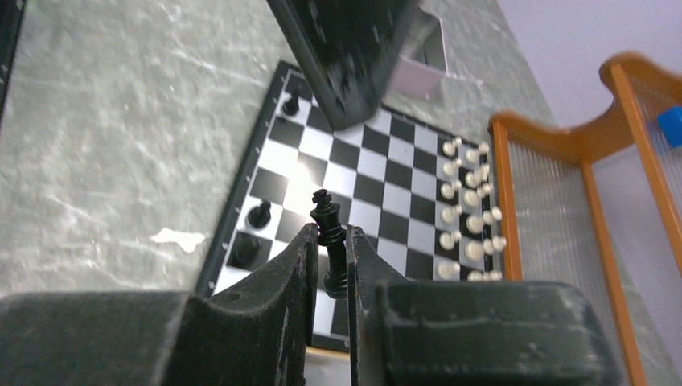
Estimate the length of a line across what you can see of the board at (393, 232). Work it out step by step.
True size ≈ 28.2 cm
Endpoints: (236, 176), (493, 268)
Size in pixels = √((493 − 236)² + (268 − 176)²) = 273 px
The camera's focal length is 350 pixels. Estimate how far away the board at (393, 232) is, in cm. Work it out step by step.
Depth = focal length × true size / size in pixels = 350 × 28.2 / 273 = 36.2 cm
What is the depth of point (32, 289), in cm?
23.2
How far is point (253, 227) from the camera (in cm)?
29.1
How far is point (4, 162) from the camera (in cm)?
25.6
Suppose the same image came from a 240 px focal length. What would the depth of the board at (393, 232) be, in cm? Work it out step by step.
Depth = focal length × true size / size in pixels = 240 × 28.2 / 273 = 24.8 cm
